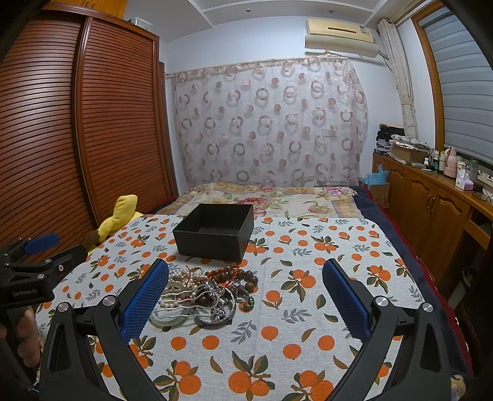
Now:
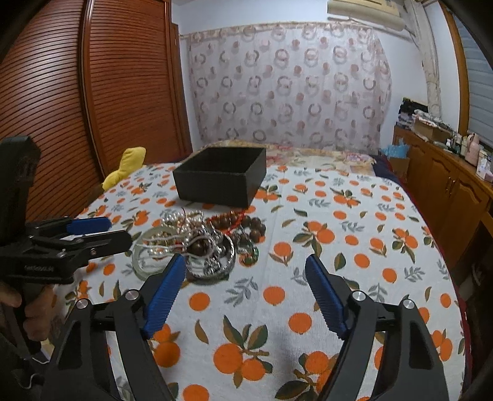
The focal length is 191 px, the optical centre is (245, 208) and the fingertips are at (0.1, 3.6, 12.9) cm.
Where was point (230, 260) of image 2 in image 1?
[232, 309]
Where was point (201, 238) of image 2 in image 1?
[206, 292]
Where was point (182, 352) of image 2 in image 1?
[202, 381]
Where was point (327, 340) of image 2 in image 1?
[314, 362]
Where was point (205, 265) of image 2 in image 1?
[212, 314]
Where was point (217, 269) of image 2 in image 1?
[222, 317]
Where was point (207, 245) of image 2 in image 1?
[212, 297]
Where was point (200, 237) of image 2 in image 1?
[205, 291]
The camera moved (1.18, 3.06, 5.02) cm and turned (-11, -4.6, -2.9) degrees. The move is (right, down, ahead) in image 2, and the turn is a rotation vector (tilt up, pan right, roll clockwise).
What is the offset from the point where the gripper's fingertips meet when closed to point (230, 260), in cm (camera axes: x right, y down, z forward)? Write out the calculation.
Match in image 1: (232, 309)
Lens distortion: too large to triangulate
Depth ≈ 19.2 cm
Right of the camera ≈ -1.6 cm
Down from the camera ≈ 5.4 cm
From the fingertips = (right, down, depth) - fingertips = (-1.6, 5.4, 19.2) - (0.1, 3.6, 12.9) = (-1.7, 1.8, 6.3) cm
Between the fingers? no
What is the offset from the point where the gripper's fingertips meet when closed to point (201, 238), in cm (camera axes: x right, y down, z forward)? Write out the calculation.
Match in image 1: (206, 292)
Lens distortion: too large to triangulate
Depth ≈ 20.9 cm
Right of the camera = (x - centre x) · depth / focal length = (201 - 245) · 20.9 / 191 = -4.8 cm
Down from the camera = (y - centre y) · depth / focal length = (238 - 208) · 20.9 / 191 = 3.3 cm
From the fingertips = (right, down, depth) - fingertips = (-4.8, 3.3, 20.9) - (0.1, 3.6, 12.9) = (-4.9, -0.3, 8.0) cm
Between the fingers? no
